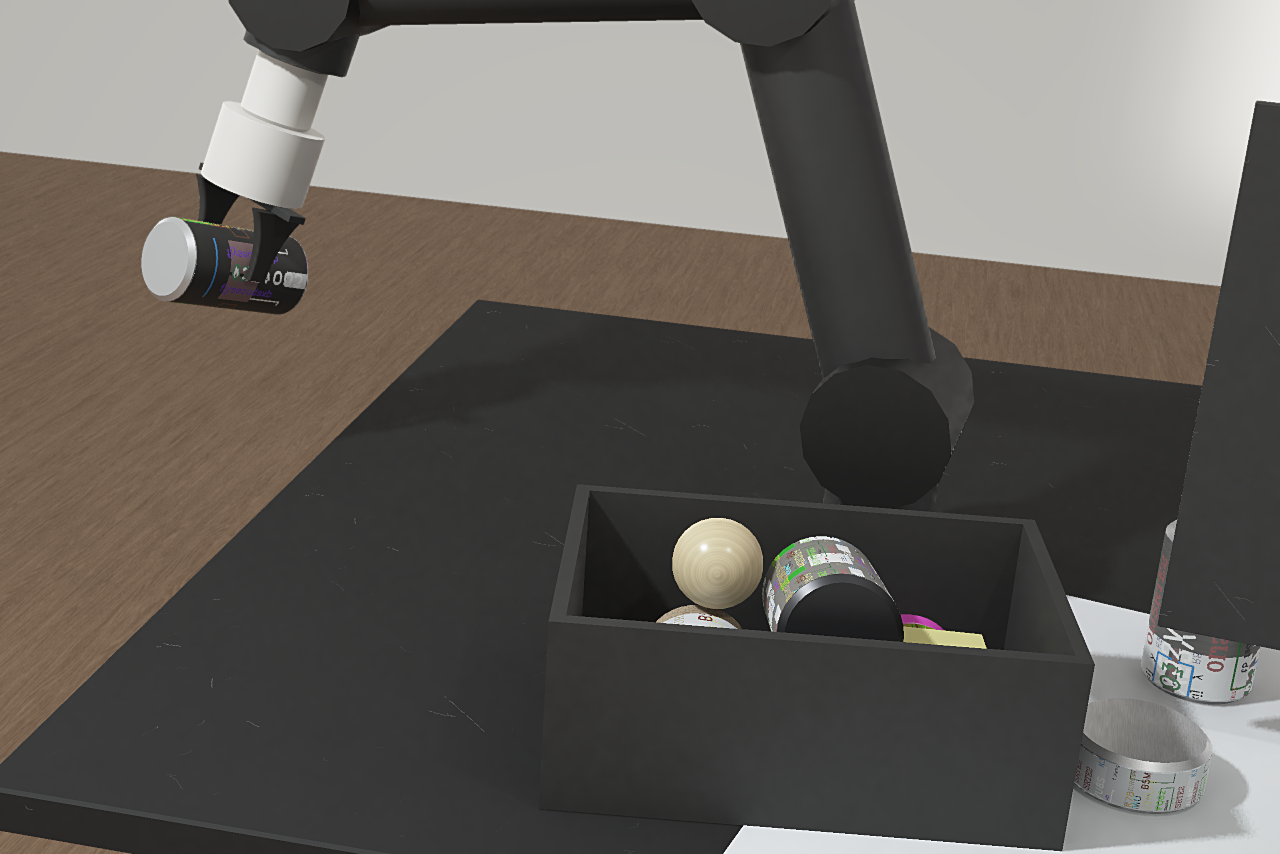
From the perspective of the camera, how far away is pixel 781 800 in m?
1.003

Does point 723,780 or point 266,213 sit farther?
point 266,213

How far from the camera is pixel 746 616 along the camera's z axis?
1175mm

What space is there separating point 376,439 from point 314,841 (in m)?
0.613

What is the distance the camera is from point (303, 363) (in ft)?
13.625

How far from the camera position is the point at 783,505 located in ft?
3.762

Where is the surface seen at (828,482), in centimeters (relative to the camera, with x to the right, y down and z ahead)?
(13.4, 4.0, 125.7)

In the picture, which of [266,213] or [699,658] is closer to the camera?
[699,658]

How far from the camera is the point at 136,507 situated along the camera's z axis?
3.317 meters

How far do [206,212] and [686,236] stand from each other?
415.6cm

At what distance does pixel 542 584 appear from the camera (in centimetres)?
129.0

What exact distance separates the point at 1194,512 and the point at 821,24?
0.402 m

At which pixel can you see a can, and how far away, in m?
(1142, 756), 1.043 m

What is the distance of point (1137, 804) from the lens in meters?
1.044

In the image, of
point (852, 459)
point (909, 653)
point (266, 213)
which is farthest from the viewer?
point (266, 213)

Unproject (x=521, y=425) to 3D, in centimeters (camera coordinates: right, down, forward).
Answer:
(-10.7, -0.1, 159.6)

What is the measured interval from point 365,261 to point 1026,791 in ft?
13.776

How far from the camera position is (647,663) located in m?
0.976
